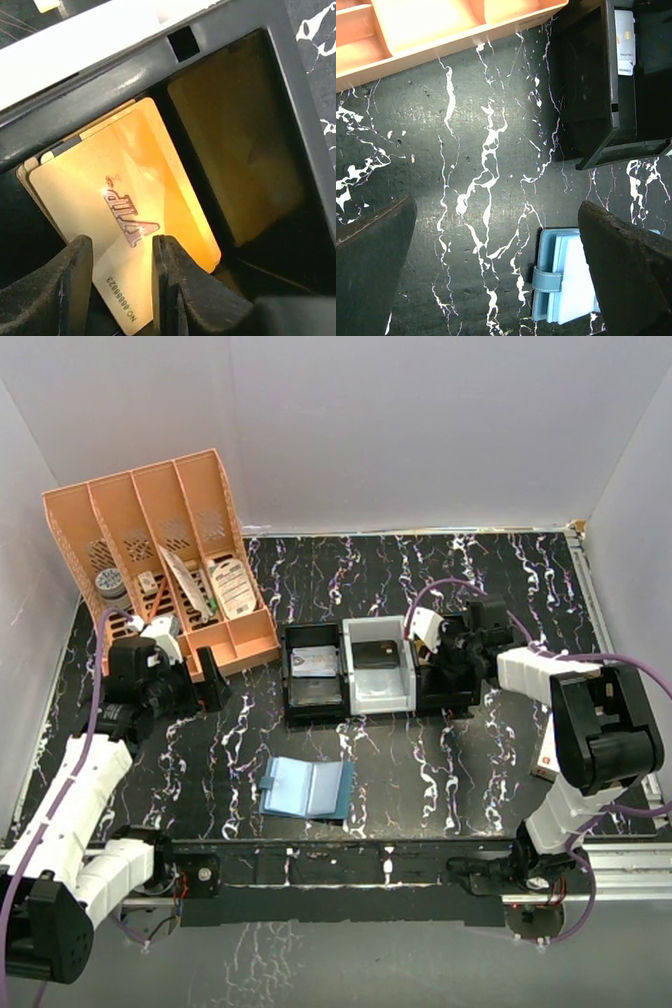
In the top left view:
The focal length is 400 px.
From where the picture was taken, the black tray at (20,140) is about 81 millimetres away.
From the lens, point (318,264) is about 145 millimetres away.
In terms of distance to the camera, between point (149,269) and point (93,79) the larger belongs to point (149,269).
